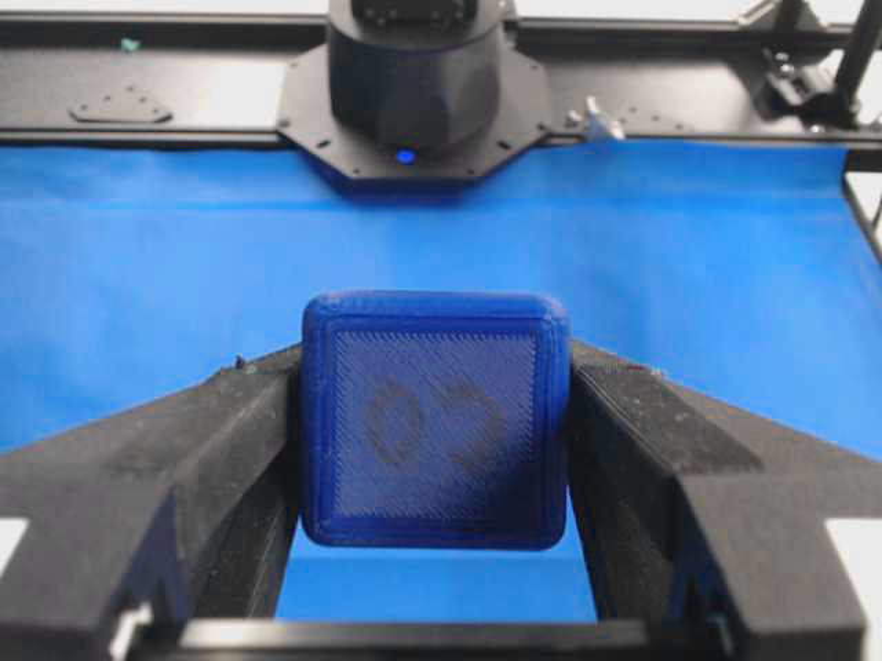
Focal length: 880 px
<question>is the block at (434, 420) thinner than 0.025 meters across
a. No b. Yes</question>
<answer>a</answer>
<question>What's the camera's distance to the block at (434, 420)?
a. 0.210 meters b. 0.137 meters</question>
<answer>b</answer>
